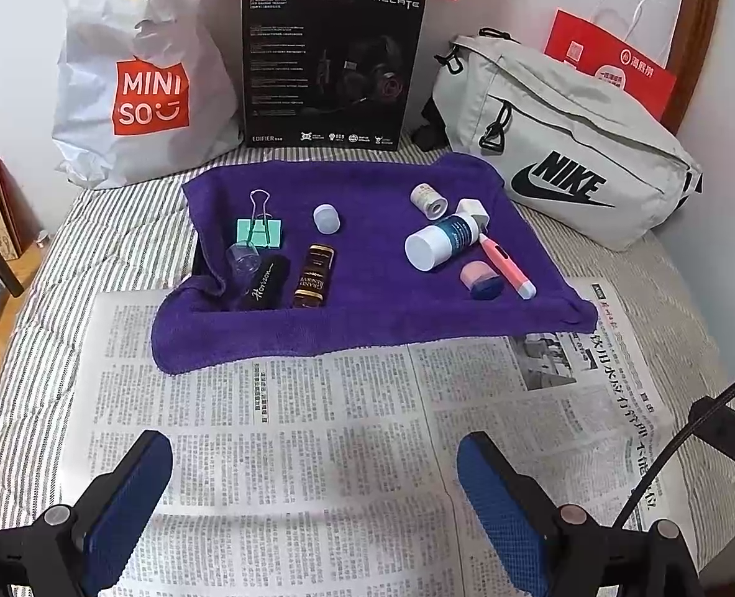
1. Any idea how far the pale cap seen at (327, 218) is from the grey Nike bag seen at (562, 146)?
I get 30.9 centimeters.
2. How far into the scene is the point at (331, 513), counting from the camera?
Close to 21.1 centimeters.
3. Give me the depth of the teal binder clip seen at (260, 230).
Estimated at 34.4 centimeters.
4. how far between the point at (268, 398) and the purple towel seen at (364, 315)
Around 9.2 centimeters.
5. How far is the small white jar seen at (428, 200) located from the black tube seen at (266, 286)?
Straight line: 20.0 centimeters.
